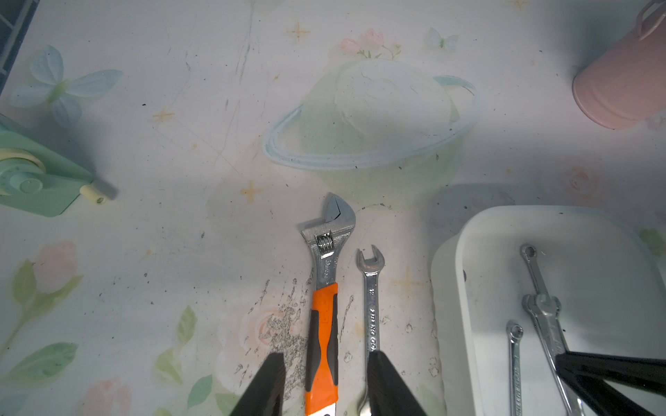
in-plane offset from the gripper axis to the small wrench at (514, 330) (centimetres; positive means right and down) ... [18.3, 10.1]
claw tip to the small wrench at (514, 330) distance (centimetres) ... 23.0
